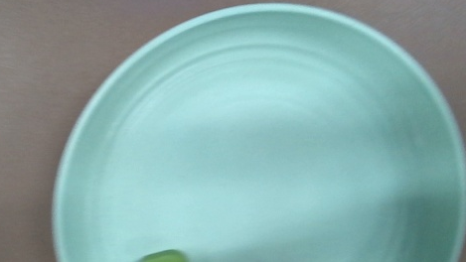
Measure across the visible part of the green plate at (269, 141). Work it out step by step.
Actual span ≈ 19.8 cm
Edge pixels: (58, 259), (459, 136)
Apparent span = sqrt((459 - 58)^2 + (259 - 136)^2) = 419 px
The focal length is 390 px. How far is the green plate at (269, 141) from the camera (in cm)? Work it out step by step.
Depth = focal length * actual span / apparent span = 390 * 19.8 / 419 = 18.4 cm
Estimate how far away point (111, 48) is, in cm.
18.8
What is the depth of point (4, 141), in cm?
19.2
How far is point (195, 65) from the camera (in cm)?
18.2
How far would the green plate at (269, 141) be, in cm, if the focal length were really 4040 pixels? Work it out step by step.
Depth = focal length * actual span / apparent span = 4040 * 19.8 / 419 = 190.9 cm
